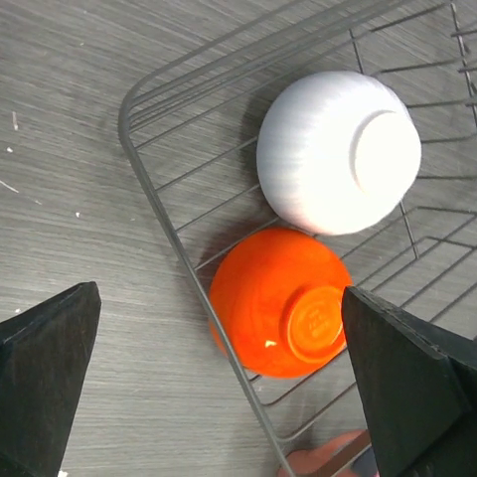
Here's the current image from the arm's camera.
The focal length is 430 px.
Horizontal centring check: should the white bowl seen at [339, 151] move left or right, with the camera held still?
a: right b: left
b: left

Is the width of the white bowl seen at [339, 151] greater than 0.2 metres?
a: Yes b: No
b: No

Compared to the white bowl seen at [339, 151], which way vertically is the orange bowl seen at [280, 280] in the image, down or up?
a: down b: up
a: down

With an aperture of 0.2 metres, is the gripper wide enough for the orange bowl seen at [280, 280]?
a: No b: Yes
b: Yes

